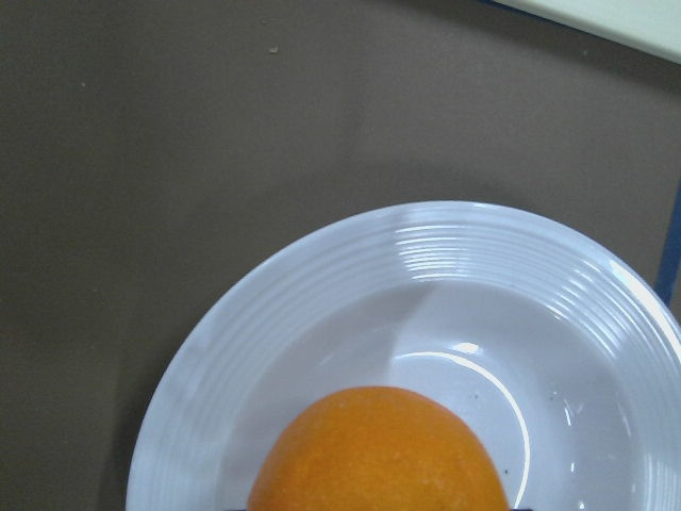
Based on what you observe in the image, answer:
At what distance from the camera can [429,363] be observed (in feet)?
0.662

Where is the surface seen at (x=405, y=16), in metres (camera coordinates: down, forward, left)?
(-0.098, 0.201, -0.027)

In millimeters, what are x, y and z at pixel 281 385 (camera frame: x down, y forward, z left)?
(48, 185, 22)

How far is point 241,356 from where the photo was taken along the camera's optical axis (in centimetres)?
17.3

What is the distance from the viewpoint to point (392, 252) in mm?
178

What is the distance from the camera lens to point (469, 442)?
0.147 meters

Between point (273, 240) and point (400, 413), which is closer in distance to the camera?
point (400, 413)

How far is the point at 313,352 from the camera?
187mm

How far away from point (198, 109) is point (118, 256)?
0.213 feet

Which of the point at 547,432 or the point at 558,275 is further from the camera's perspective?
the point at 547,432

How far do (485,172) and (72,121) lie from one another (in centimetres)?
16.5

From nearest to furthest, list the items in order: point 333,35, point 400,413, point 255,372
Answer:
point 400,413 → point 255,372 → point 333,35

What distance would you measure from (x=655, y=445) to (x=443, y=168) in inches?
5.52

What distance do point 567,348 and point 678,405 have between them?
0.049 metres

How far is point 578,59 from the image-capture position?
0.691ft

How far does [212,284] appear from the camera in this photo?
0.196 meters

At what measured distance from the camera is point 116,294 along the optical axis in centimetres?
19.1

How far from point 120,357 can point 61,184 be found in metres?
0.070

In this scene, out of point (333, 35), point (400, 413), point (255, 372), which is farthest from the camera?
point (333, 35)

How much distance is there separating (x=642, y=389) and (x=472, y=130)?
12.3 centimetres

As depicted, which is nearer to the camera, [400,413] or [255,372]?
[400,413]

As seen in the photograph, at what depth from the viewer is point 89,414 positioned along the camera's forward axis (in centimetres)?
19.1

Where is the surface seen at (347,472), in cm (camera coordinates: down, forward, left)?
(5.9, 13.6, -0.2)
